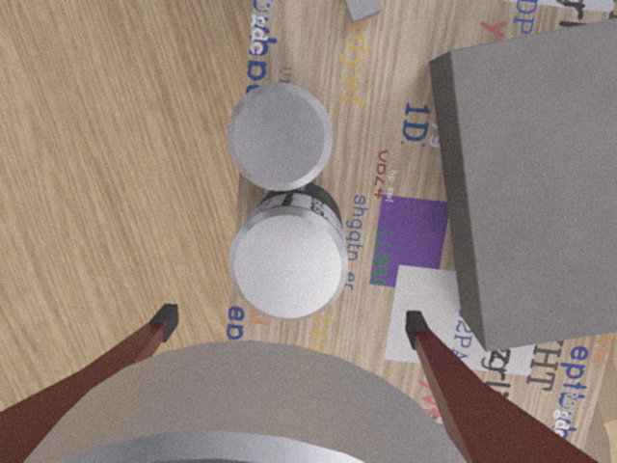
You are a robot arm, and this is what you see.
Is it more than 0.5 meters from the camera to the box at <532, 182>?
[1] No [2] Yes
[1] No
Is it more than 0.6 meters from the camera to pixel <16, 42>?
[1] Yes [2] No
[1] Yes
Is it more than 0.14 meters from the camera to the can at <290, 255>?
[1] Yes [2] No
[1] Yes
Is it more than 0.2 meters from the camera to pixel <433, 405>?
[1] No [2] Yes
[2] Yes
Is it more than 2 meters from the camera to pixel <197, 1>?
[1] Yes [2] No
[2] No
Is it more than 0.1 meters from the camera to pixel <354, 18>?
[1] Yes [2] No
[1] Yes
